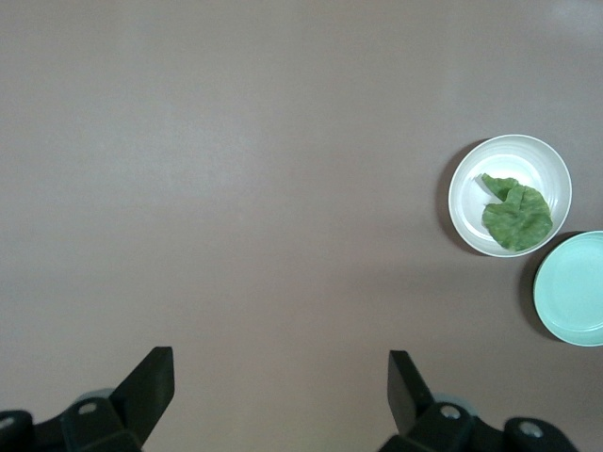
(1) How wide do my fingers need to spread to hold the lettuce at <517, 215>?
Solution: approx. 10.9 cm
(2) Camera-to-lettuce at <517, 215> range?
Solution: approx. 59.9 cm
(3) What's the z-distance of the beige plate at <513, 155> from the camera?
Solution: approx. 59.4 cm
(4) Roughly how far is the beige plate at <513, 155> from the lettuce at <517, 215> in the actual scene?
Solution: approx. 9.8 cm
